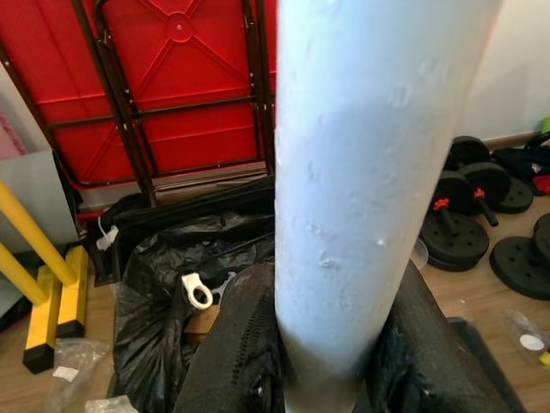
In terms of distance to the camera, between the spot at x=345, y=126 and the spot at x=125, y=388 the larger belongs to the spot at x=125, y=388.
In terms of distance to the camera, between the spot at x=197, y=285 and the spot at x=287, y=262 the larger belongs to the spot at x=197, y=285.
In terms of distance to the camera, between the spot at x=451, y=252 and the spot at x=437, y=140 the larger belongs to the spot at x=451, y=252.
